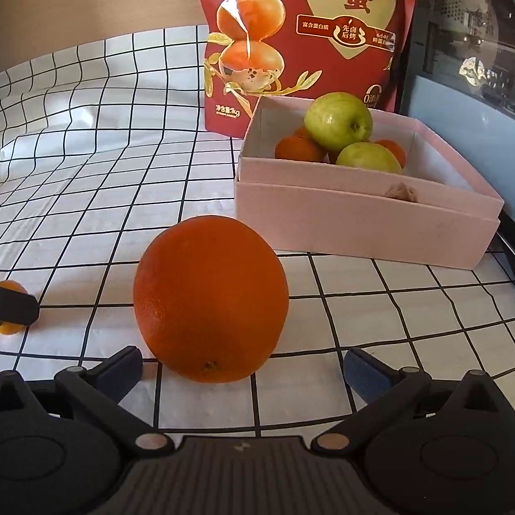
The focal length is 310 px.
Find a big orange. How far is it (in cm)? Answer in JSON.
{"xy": [210, 297], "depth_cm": 9.7}
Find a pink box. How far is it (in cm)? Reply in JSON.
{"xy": [342, 223], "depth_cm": 19.4}
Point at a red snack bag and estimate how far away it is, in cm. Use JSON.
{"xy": [301, 62], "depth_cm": 28.6}
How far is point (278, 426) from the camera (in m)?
0.131
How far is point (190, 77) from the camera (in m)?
0.389
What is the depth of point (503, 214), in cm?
19.8
